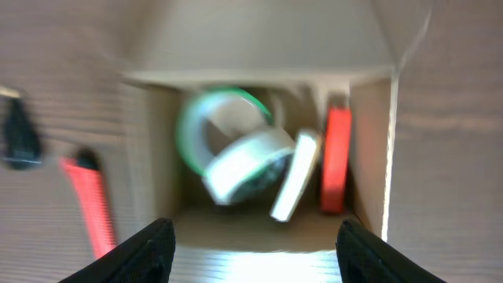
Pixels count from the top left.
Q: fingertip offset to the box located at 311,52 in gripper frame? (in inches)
Right by 1.7 inches, up by 1.9 inches, forward by 4.9 inches

